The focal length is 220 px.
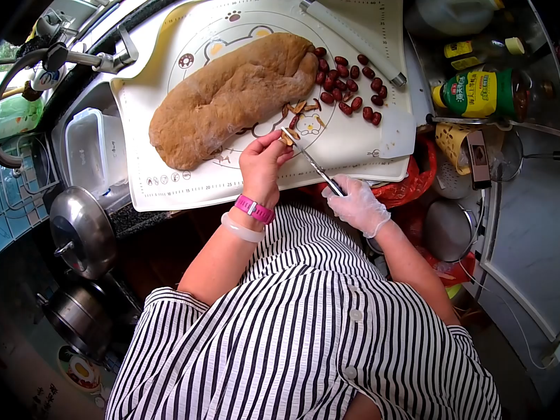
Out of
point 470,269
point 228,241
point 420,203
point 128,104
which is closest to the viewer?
point 228,241

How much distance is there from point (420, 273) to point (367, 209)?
0.456 ft

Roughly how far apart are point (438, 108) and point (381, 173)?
210 millimetres

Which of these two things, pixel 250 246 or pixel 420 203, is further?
pixel 420 203

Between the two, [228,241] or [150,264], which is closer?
[228,241]

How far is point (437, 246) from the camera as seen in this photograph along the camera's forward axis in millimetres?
626

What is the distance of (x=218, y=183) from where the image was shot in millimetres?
430

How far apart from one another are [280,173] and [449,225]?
608mm

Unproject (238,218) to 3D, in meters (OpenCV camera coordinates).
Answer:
(-0.063, 0.013, 0.317)

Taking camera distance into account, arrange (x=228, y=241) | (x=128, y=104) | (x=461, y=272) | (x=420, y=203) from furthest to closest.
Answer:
(x=420, y=203)
(x=461, y=272)
(x=128, y=104)
(x=228, y=241)

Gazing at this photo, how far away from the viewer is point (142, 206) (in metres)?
0.465

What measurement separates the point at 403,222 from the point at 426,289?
0.692m

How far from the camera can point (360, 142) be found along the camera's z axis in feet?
1.329

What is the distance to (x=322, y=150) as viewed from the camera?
1.363 feet

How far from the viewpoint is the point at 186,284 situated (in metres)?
0.300

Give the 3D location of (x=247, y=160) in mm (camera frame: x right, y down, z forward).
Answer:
(-52, -79, 335)

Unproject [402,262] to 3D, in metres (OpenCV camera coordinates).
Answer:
(0.194, 0.082, 0.293)

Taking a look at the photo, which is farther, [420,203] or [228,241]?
[420,203]

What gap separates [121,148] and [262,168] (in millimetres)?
517

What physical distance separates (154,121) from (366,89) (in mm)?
435

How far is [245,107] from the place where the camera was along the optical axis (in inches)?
13.73

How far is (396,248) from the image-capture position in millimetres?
299

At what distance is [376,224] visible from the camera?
0.316 metres
